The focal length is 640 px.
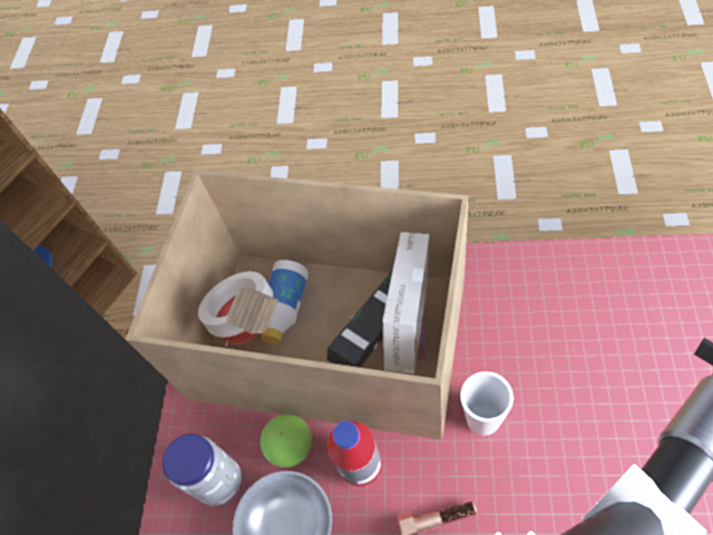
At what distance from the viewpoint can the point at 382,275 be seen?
3.393 ft

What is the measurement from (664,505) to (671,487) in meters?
0.019

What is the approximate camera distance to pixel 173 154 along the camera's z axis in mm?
2244

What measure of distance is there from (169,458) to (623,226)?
1536mm

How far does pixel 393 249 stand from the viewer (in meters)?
0.969

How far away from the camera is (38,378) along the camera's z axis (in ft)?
3.733

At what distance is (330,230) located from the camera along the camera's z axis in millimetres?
959

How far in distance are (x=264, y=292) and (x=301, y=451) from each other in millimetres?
219

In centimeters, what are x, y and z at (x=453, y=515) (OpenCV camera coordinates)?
(12.5, 31.7, 82.1)

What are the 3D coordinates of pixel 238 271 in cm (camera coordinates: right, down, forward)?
(-19.4, 0.6, 107.1)

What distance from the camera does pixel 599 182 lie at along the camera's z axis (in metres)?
1.977

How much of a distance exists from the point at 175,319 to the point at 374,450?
32.3cm

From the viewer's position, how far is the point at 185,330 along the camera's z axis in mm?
919

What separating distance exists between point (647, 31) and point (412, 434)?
6.574ft

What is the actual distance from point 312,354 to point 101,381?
598 mm

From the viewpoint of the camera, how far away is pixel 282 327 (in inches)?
38.13

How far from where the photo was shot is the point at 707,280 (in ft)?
3.166

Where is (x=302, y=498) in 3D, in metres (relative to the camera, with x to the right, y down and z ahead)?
(-0.073, 0.311, 0.869)
